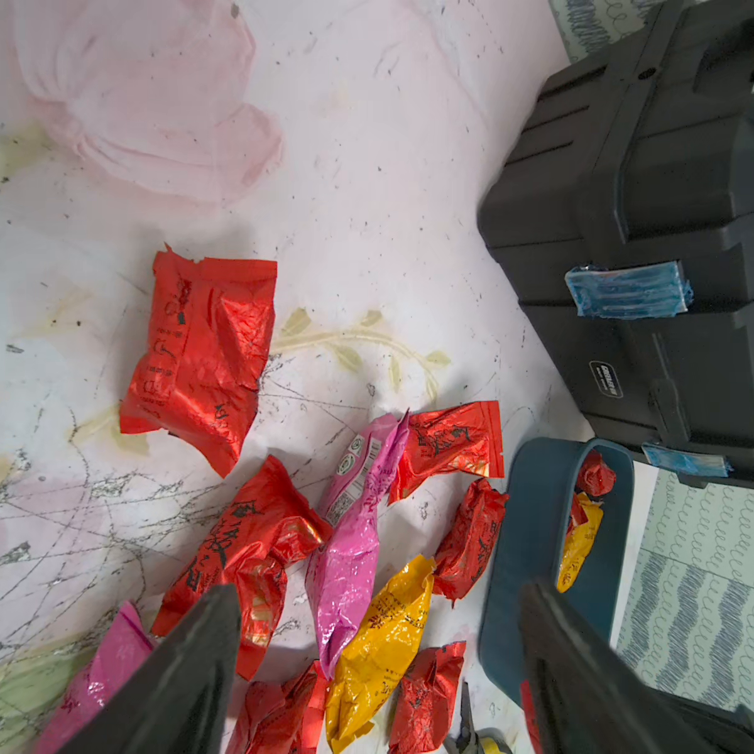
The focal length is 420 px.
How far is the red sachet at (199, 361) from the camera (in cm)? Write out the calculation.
True size ≈ 7.9 cm
Opposite edges: (181, 438), (223, 259)
Size in pixels = √((223 - 181)² + (438 - 259)²) = 184 px
Depth = focal length · true size / size in pixels = 420 · 7.9 / 184 = 18.0 cm
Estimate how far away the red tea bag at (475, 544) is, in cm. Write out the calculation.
True size ≈ 4.0 cm
Opposite edges: (448, 531), (491, 552)
Size in pixels = √((491 - 448)² + (552 - 531)²) = 48 px
Depth = focal length · true size / size in pixels = 420 · 4.0 / 48 = 35.0 cm
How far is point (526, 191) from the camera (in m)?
0.32
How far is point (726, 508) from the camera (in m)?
0.74
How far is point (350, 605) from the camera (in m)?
0.22
